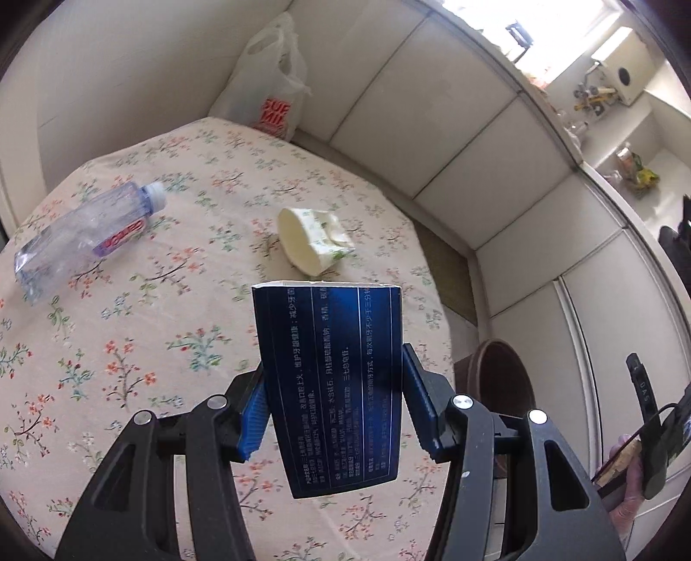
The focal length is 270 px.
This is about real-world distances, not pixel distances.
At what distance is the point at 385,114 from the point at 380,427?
0.949 metres

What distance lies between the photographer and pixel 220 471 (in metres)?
0.048

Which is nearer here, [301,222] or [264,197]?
[301,222]

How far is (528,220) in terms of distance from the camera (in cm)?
88.4

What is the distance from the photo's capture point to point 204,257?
25.0cm

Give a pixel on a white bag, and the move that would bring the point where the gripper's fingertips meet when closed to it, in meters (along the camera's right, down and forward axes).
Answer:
[268,82], offset (-0.204, -0.610, 0.439)

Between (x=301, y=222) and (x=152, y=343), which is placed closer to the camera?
(x=152, y=343)

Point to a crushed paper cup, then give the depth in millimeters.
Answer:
[311, 240], 283 millimeters

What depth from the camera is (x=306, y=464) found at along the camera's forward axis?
89 millimetres

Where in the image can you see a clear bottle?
[87, 228]

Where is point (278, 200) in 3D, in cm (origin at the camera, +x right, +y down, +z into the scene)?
(-8.6, -11.9, 35.0)

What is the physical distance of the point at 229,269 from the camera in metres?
0.260

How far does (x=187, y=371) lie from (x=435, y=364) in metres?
0.312

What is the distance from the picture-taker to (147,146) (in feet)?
0.862

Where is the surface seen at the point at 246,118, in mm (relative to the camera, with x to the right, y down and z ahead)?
(-278, -494, 641)

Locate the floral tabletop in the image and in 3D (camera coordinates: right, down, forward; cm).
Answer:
(129, 345), at (-17.8, 5.1, 16.8)

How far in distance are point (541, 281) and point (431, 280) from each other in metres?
0.599

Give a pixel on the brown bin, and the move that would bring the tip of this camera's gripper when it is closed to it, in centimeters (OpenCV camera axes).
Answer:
[505, 380], offset (35.5, 16.9, 33.6)

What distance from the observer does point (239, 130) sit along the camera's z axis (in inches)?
15.46

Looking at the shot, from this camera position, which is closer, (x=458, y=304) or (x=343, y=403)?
(x=343, y=403)

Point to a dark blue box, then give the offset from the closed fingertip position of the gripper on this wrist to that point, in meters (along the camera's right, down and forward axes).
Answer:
(332,380), offset (-0.003, 0.000, -0.036)

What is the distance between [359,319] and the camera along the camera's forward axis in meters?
0.100

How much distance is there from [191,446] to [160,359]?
170 mm
